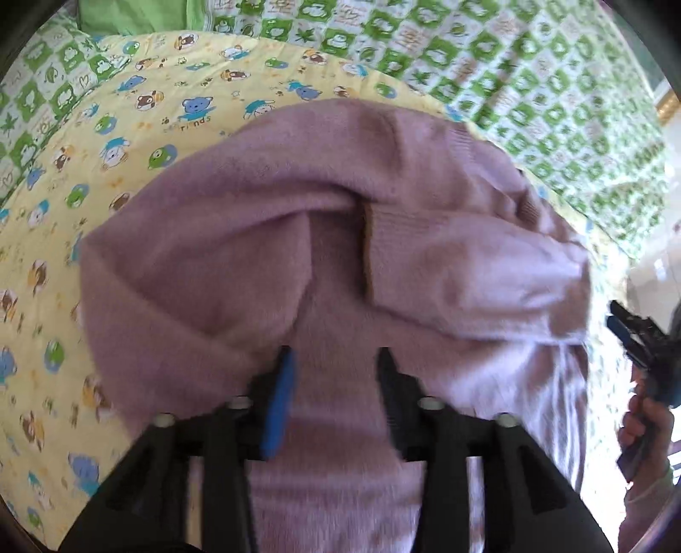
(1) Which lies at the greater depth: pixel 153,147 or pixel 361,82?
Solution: pixel 361,82
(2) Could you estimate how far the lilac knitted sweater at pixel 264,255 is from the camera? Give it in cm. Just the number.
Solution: 14.5
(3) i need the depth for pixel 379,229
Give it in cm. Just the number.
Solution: 16.0
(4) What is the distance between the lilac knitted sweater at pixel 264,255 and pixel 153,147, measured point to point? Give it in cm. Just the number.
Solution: 15.7
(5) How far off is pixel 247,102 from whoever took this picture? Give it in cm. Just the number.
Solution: 19.1
